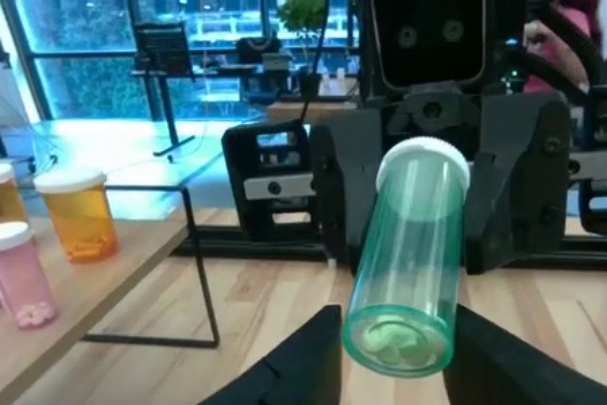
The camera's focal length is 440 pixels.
**Question:** If someone denied that the teal medicine bottle at pixel (399,323) is farther from the camera than the white cap at pixel (0,236), would they be right or wrong?
**Answer:** Right

**Question:** If the teal medicine bottle at pixel (399,323) were dragged vertically to the bottom of the photo, would the bottom-right quarter contain it?
**Answer:** Yes

**Question:** If you ran a tape measure from the lens to each object, which of the white cap at pixel (0,236) or the teal medicine bottle at pixel (399,323) would give the smaller reading?
**Answer:** The teal medicine bottle

